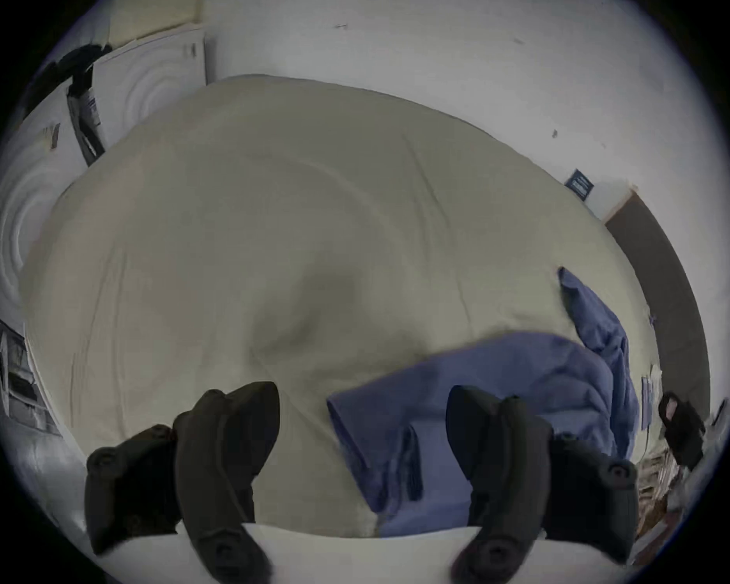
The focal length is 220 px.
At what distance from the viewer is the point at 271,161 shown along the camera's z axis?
0.240 m

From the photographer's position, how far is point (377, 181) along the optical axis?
0.256m

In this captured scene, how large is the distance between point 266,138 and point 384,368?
358 mm

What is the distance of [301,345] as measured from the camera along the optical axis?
15.2 centimetres

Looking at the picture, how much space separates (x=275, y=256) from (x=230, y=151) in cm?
22.0

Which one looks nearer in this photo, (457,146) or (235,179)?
(235,179)

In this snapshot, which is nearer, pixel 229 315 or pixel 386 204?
pixel 229 315

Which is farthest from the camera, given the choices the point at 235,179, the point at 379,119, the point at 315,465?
the point at 379,119

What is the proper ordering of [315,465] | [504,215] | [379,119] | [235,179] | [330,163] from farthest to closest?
[379,119]
[504,215]
[330,163]
[235,179]
[315,465]

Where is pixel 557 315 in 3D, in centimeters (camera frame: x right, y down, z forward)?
(26.7, 3.3, 22.9)

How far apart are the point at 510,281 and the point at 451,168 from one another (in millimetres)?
229

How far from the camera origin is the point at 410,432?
132mm

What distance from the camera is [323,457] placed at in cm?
11.9

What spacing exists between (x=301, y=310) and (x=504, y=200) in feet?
1.279

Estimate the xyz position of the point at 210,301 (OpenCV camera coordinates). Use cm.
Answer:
(-12.4, 0.8, 14.9)

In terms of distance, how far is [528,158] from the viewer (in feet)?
2.182

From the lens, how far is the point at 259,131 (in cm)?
27.8

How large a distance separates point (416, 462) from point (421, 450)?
0.035 ft

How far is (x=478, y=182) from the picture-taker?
335 mm

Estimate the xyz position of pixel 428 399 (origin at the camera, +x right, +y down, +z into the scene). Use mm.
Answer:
(45, 77, 143)

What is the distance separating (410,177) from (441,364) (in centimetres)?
24.8

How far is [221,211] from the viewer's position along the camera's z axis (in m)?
0.189

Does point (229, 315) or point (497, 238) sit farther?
point (497, 238)
